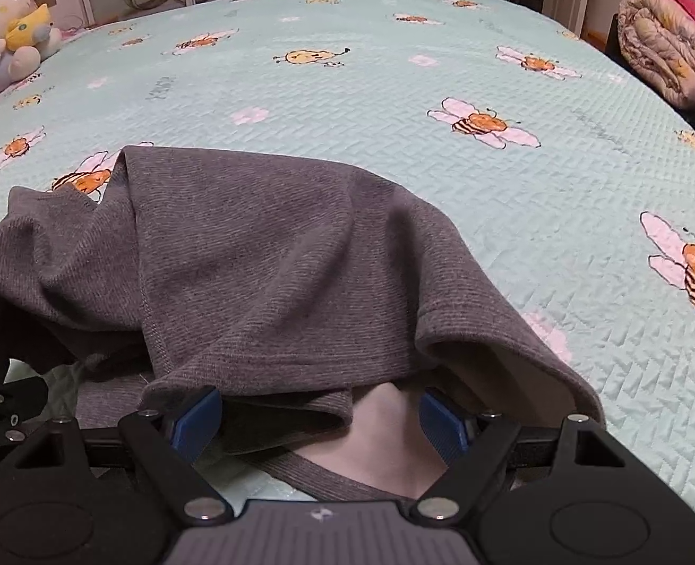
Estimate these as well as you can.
pixel (x=542, y=8) camera depth ... 90.3 in
nearer of pixel (x=78, y=14) and pixel (x=371, y=82) ... Pixel (x=371, y=82)
pixel (x=7, y=228) depth (from camera) ... 6.2 in
